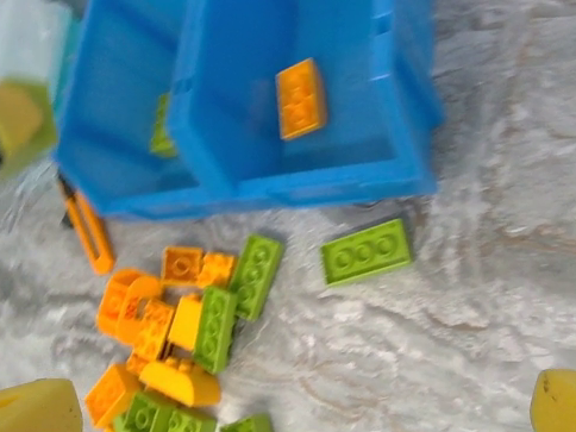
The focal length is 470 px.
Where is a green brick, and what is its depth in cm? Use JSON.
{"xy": [376, 249], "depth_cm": 32.1}
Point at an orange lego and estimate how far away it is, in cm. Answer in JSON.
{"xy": [300, 82], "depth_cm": 38.0}
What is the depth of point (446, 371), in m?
0.29
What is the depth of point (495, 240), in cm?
29.3
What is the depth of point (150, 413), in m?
0.37
